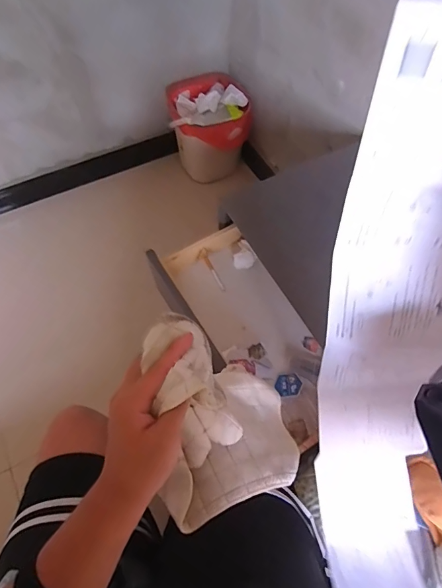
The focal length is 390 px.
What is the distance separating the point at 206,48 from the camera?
121.1 centimetres

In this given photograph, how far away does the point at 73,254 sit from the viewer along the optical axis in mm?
1506

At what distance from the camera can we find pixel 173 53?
3.914 ft

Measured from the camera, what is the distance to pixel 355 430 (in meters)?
0.376

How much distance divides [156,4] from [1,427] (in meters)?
1.568

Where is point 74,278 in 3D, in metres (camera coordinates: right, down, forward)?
(-0.577, -0.061, 1.533)

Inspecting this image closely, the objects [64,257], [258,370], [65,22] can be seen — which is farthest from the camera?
[64,257]

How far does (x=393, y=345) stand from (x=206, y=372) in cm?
18.0

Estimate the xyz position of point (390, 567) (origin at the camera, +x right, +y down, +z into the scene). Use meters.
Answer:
(0.201, 0.325, 0.463)

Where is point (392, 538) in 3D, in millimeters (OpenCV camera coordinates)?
(206, 295, 470)

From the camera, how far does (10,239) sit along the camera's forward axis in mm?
1410

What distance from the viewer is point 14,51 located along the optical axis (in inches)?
40.01

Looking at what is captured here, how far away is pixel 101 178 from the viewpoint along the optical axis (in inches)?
55.54

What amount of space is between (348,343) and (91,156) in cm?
127.7

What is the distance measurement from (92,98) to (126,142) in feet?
0.631

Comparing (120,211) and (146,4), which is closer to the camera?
(146,4)

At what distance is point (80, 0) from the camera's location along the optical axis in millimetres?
986

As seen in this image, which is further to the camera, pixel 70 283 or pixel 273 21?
pixel 70 283

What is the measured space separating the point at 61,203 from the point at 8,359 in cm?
67.2

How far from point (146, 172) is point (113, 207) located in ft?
0.598

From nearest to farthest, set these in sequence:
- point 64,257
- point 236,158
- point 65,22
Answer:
point 65,22
point 236,158
point 64,257

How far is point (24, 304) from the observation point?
154.1 cm

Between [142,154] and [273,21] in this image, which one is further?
[142,154]
